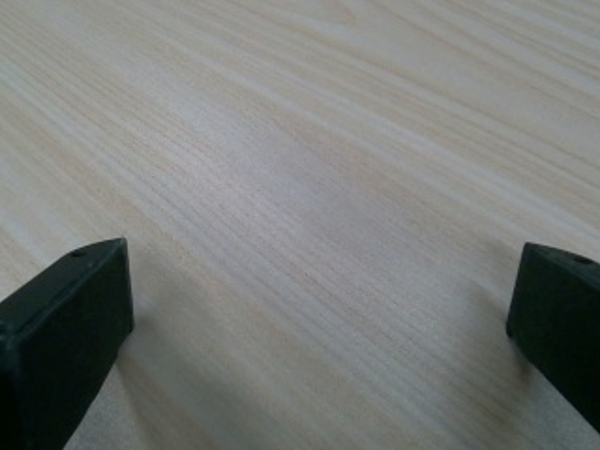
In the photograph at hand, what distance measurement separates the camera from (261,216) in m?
0.11

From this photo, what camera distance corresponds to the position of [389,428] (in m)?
0.09

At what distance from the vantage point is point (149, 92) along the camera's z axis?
13.2 centimetres

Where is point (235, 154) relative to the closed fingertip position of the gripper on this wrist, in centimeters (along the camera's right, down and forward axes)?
(-2.2, -2.8, 0.9)

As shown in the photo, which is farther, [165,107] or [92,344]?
[165,107]

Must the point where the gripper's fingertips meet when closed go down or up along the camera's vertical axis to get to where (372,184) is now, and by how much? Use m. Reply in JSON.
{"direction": "up", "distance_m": 0.018}

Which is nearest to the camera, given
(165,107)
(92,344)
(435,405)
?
(92,344)

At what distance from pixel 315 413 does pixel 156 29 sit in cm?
13.9

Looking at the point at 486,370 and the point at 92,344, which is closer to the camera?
the point at 92,344

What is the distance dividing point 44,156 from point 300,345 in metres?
0.09

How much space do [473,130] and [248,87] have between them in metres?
0.07

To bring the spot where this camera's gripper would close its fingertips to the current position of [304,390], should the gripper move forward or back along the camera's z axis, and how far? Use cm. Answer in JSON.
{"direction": "back", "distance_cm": 2.0}

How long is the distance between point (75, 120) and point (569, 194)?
15.1cm

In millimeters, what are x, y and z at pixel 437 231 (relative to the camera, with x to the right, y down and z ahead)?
(38, 2, 114)

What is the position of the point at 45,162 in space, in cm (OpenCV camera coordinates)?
(-7.6, -1.9, 11.8)

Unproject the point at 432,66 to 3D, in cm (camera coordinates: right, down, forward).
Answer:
(4.6, -5.5, 14.3)

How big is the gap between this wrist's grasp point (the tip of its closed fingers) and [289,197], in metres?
0.02

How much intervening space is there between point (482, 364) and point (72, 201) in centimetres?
11.6

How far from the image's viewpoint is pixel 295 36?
0.484 feet

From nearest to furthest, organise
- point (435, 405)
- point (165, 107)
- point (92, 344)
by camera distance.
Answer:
point (92, 344) < point (435, 405) < point (165, 107)

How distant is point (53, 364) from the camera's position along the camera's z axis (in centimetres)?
5.5

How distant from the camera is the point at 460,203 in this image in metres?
0.12

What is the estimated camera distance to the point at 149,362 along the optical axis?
94 mm

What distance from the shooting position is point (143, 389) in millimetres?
91

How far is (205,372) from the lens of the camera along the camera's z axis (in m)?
0.09

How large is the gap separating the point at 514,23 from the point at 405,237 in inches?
4.07

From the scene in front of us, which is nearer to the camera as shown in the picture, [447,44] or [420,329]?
[420,329]
